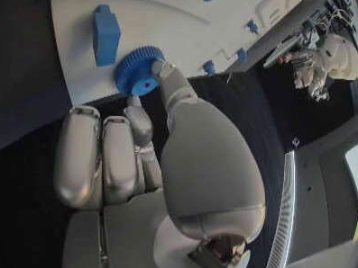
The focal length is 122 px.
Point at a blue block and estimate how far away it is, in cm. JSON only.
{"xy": [105, 35], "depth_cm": 5.0}
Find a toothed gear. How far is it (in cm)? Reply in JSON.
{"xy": [139, 70], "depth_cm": 11.1}
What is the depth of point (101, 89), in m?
0.125
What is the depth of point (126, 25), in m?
0.076
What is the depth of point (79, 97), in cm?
11.4
